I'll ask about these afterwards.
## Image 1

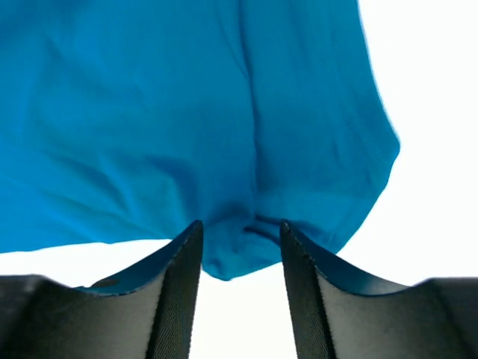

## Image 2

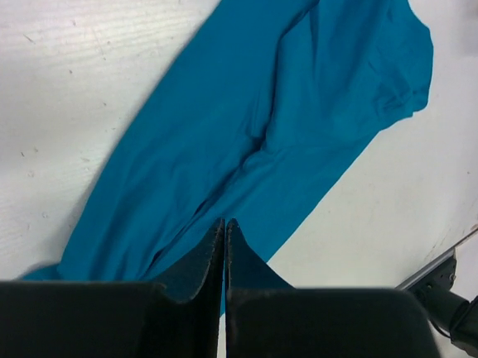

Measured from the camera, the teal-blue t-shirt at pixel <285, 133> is 29.1 centimetres away.
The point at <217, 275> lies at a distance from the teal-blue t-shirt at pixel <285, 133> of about 22.2 centimetres.
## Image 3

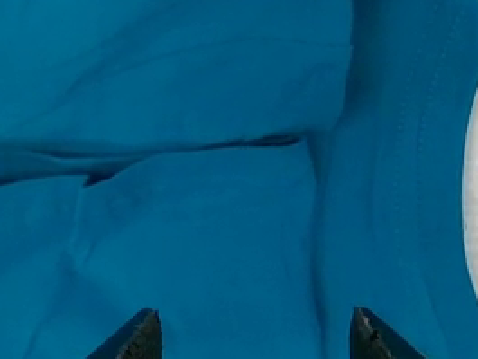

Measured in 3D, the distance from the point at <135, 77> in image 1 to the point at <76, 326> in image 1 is 13.1 centimetres.
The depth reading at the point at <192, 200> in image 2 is 26.4 centimetres.
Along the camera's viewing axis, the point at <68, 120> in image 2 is 21.0 centimetres out.
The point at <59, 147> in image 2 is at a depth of 21.1 centimetres.
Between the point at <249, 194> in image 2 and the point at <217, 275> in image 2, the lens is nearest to the point at <217, 275> in image 2.
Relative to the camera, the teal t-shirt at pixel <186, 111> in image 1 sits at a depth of 15.4 centimetres.
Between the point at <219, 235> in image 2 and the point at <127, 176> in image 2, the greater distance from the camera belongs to the point at <127, 176> in image 2.
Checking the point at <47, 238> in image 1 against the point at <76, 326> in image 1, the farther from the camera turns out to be the point at <47, 238> in image 1.
